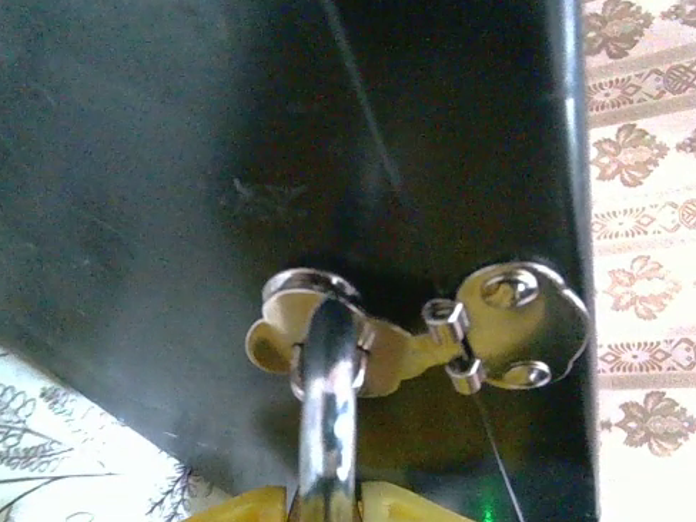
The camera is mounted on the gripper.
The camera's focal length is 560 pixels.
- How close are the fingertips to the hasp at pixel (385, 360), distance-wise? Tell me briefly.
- The hasp at pixel (385, 360) sits 3.5 cm from the gripper's fingertips.
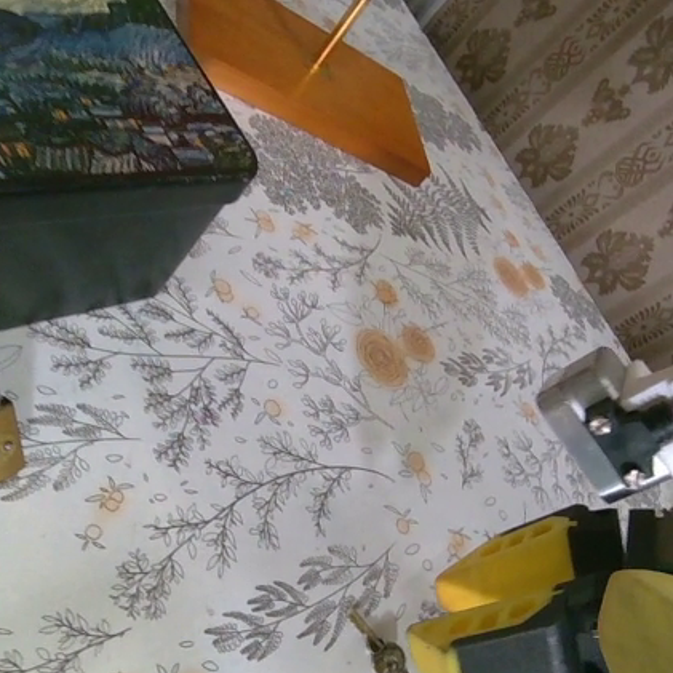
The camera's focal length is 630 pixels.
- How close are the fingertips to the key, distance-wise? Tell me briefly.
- The key sits 19.8 cm from the gripper's fingertips.
